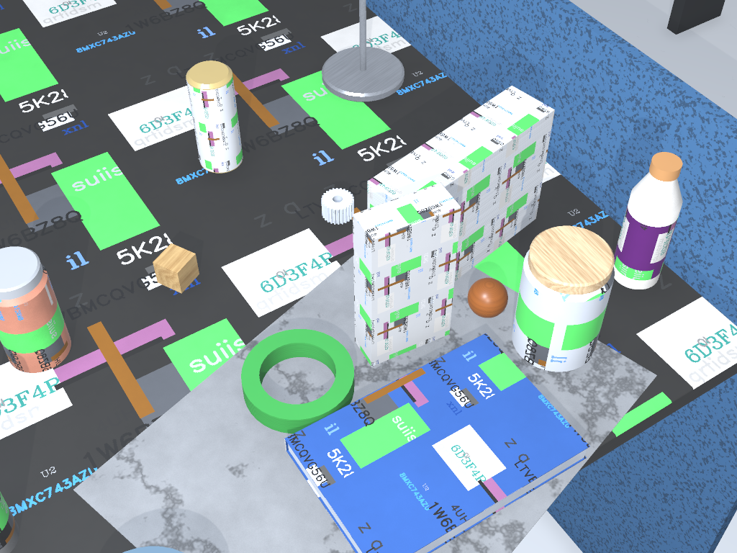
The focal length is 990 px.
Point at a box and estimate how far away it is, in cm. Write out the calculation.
Position in the image: (404, 272)
Opposite edges: (354, 275), (454, 273)
Size in the image = √((454 − 354)² + (275 − 273)²) = 100 px
Real size ≈ 10.0 cm
Depth = focal length × real size ÷ size in the image = 990 × 10.0 ÷ 100 = 99.0 cm
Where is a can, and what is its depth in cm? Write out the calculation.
Position in the image: (214, 116)
Opposite edges: (206, 61), (225, 172)
Size in the image = √((225 − 206)² + (172 − 61)²) = 113 px
Real size ≈ 13.8 cm
Depth = focal length × real size ÷ size in the image = 990 × 13.8 ÷ 113 = 120.9 cm
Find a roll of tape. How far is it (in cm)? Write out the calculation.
Position in the image: (293, 348)
Opposite edges: (245, 403), (346, 350)
Size in the image = √((346 − 245)² + (403 − 350)²) = 114 px
Real size ≈ 11.4 cm
Depth = focal length × real size ÷ size in the image = 990 × 11.4 ÷ 114 = 99.0 cm
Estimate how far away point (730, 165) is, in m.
1.118
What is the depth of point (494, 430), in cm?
94.0
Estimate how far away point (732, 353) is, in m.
1.029
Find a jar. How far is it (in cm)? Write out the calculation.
Position in the image: (29, 313)
Opposite edges: (3, 248), (46, 370)
Size in the image = √((46 − 3)² + (370 − 248)²) = 129 px
Real size ≈ 13.4 cm
Depth = focal length × real size ÷ size in the image = 990 × 13.4 ÷ 129 = 102.8 cm
